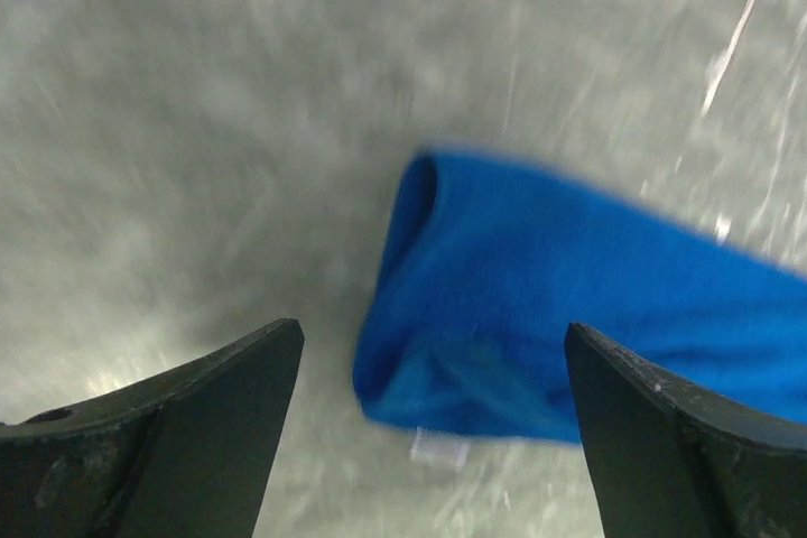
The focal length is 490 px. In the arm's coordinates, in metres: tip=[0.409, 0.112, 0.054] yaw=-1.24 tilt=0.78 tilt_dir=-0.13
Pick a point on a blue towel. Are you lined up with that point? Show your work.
Blue towel: at (523, 254)
Where the gripper would land if it went straight down: (393, 297)
Gap right in the image ≈ 0.059 m
Gap up in the image ≈ 0.014 m
Image right, in the arm's axes = (cos(yaw), sin(yaw)) = (cos(-1.24), sin(-1.24)) = (0.325, -0.946)
Image up, in the arm's axes = (-sin(yaw), cos(yaw)) = (0.946, 0.325)
Move = gap right × image right + gap up × image up = 0.059 × (0.325, -0.946) + 0.014 × (0.946, 0.325) = (0.032, -0.051) m
Target = tip + move = (0.409, 0.112) + (0.032, -0.051) = (0.441, 0.061) m
Distance to move = √(0.032² + (-0.051)²) = 0.060 m
Lined up (within 0.02 m)? 0.060 ≥ 0.02, so no
